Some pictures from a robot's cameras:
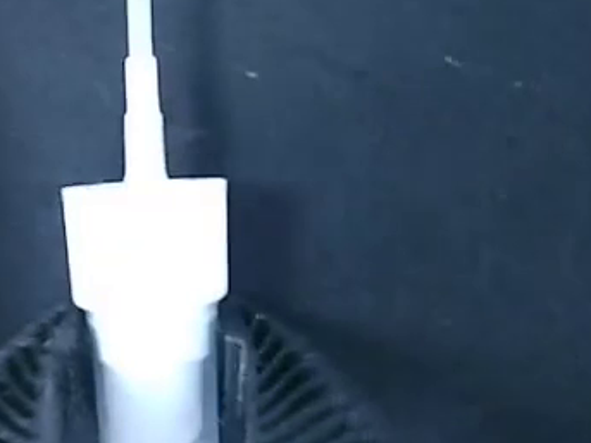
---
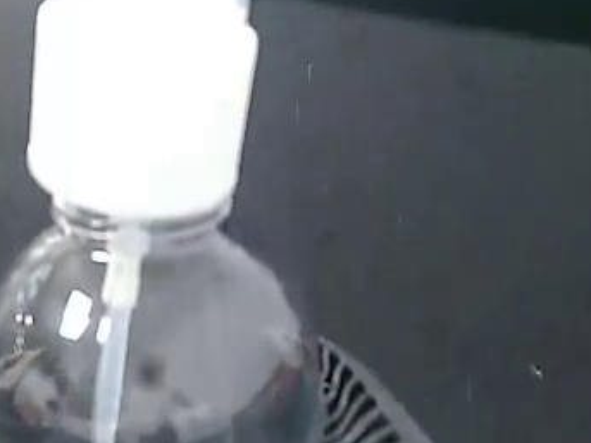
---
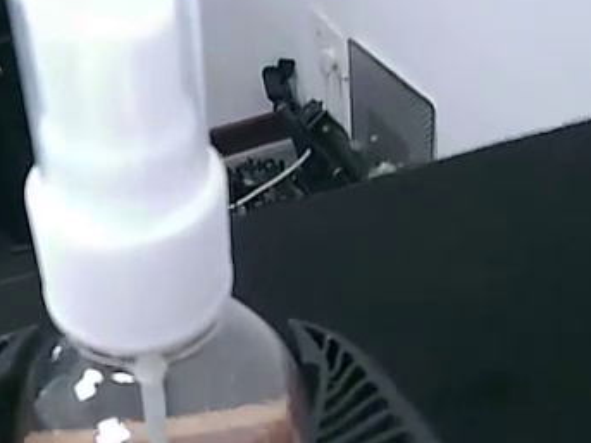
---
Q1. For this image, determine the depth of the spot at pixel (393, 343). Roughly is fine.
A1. The distance between the lens and the spot at pixel (393, 343) is 244 millimetres.

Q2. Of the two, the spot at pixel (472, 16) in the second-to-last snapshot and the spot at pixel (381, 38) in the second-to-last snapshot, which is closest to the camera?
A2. Between the spot at pixel (472, 16) in the second-to-last snapshot and the spot at pixel (381, 38) in the second-to-last snapshot, the one that comes first in depth is the spot at pixel (381, 38) in the second-to-last snapshot.

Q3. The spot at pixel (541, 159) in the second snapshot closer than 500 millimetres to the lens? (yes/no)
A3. Yes.

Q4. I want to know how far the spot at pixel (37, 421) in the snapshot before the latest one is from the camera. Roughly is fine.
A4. Measured from the camera, the spot at pixel (37, 421) in the snapshot before the latest one is 83 millimetres away.

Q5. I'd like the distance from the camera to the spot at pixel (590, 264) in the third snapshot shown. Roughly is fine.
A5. Seen from the camera, the spot at pixel (590, 264) in the third snapshot shown lies at a depth of 260 millimetres.

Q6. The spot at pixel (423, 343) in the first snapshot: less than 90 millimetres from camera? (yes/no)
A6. No.

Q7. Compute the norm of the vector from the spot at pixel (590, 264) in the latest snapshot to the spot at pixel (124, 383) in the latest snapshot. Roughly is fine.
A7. The vector from the spot at pixel (590, 264) in the latest snapshot to the spot at pixel (124, 383) in the latest snapshot has a length of 193 millimetres.

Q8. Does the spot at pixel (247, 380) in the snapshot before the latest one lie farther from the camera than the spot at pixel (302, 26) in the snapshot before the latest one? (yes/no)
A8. No.

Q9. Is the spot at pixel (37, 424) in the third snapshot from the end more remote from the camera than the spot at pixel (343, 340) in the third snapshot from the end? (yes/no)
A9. No.

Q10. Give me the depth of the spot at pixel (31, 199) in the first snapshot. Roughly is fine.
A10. From where the picture was taken, the spot at pixel (31, 199) in the first snapshot is about 133 millimetres away.

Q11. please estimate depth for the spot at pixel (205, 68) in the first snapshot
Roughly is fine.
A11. Looking through the camera, the spot at pixel (205, 68) in the first snapshot is about 122 millimetres away.

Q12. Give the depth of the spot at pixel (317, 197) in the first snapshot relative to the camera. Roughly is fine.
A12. The camera's distance to the spot at pixel (317, 197) in the first snapshot comes out to 123 millimetres.

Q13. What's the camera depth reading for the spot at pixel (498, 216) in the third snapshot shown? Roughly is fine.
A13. The camera is separated from the spot at pixel (498, 216) in the third snapshot shown by 285 millimetres.

